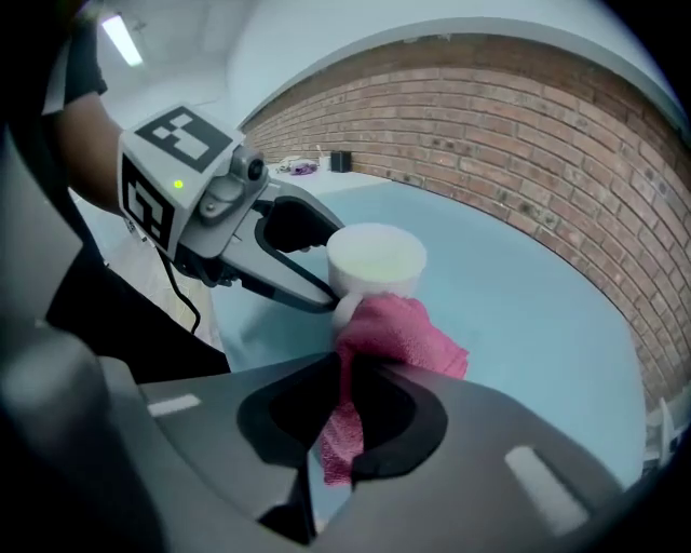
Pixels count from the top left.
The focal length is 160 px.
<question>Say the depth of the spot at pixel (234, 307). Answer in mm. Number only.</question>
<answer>193</answer>
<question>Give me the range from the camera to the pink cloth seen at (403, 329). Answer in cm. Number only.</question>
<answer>8.9</answer>
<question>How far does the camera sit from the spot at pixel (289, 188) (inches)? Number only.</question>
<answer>5.6</answer>
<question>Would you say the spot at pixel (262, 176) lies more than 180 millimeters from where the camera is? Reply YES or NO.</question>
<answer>NO</answer>
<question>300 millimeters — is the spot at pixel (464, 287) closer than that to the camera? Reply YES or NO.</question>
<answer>YES</answer>
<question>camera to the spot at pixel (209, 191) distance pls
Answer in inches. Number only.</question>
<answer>3.2</answer>
